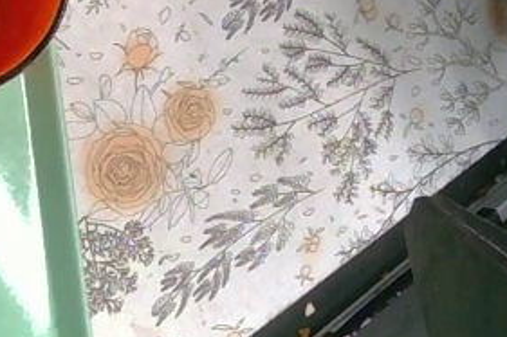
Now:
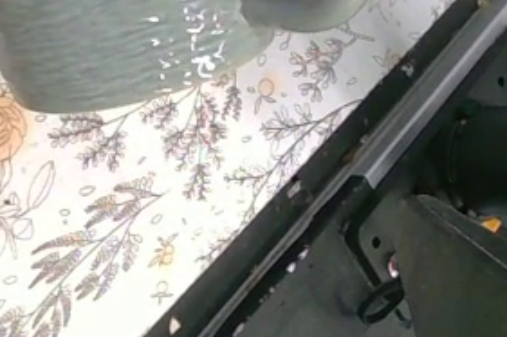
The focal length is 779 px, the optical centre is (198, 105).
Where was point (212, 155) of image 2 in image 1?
[361, 166]
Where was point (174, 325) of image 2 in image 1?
[309, 309]
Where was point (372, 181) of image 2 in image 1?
[502, 215]
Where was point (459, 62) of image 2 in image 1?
out of view
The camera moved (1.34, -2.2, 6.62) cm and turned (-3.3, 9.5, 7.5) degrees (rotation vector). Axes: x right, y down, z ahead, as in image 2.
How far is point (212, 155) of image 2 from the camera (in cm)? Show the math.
Match in image 1: (361, 166)
Lens distortion: small
Corrected for the turn = (361, 166) rotated by (3.3, -9.5, -7.5) degrees = (233, 107)
Disparity in y = 107 - 155 = -48 px
Pixels from centre = 107 - 105 = 2 px
Depth = (focal length * move down - pixels from centre * move ahead) / disparity = (779 * (-2.2) - 2 * 6.62) / (-48) = (-1713.8 - 13.24) / (-48) = -1727.04 / (-48) = 36.0 cm
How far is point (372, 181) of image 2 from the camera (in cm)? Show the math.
Match in image 1: (502, 215)
Lens distortion: small
Corrected for the turn = (502, 215) rotated by (3.3, -9.5, -7.5) degrees = (368, 135)
Disparity in y = 135 - 181 = -46 px
Pixels from centre = 135 - 105 = 30 px
Depth = (focal length * move down - pixels from centre * move ahead) / disparity = (779 * (-2.2) - 30 * 6.62) / (-46) = (-1713.8 - 198.6) / (-46) = -1912.4 / (-46) = 41.6 cm
